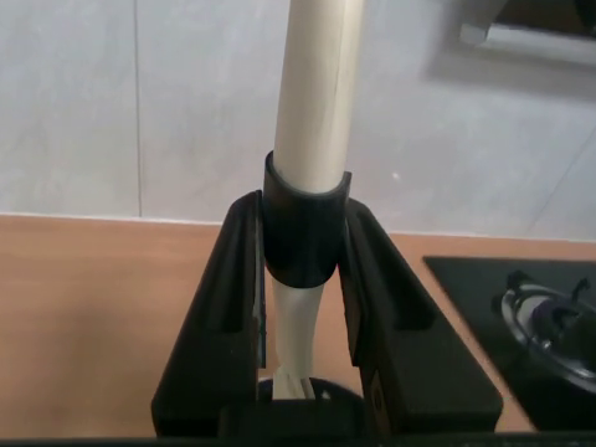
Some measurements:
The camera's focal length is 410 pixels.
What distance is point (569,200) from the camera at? Approximately 33.1 in
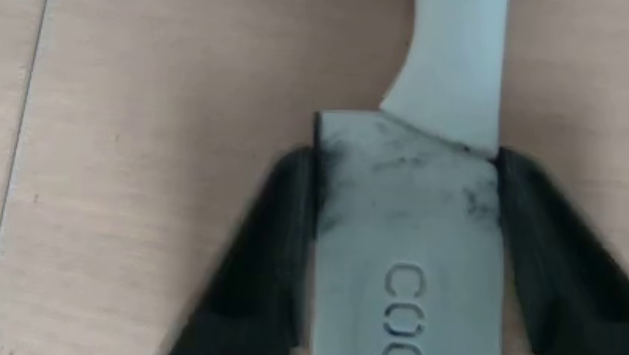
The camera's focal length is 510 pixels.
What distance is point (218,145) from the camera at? Approximately 5.9 in
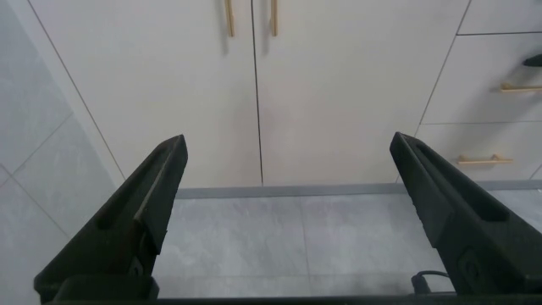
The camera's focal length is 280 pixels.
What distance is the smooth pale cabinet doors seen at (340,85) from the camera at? Approximately 24.2 in
